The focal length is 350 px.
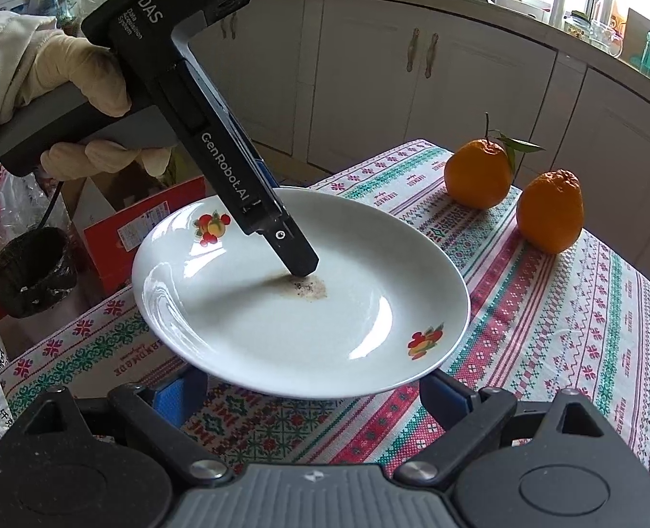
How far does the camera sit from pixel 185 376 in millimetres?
109

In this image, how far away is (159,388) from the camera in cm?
9.5

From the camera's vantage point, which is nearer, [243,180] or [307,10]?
[243,180]

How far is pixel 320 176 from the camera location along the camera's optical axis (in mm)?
1374

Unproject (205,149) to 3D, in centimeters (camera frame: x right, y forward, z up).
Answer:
(-4.9, 13.9, 4.8)

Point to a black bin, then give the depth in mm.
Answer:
[33, 271], 715 mm

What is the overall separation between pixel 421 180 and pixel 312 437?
334 mm

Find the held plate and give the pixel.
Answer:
[278,329]

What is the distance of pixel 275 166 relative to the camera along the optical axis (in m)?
1.489

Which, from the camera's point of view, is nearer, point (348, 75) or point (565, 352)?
point (565, 352)

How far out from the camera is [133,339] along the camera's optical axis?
213 mm

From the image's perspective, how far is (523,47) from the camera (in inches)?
27.70

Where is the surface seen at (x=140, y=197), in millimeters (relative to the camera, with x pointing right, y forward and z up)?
(-553, 967, 207)

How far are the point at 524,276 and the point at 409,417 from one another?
0.201 meters

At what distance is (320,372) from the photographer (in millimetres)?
137

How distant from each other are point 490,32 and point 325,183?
774mm

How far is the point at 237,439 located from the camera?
6.97 inches

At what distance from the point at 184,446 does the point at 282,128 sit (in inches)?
56.41

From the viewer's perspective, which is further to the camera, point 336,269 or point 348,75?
point 348,75

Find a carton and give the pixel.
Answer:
(134, 237)
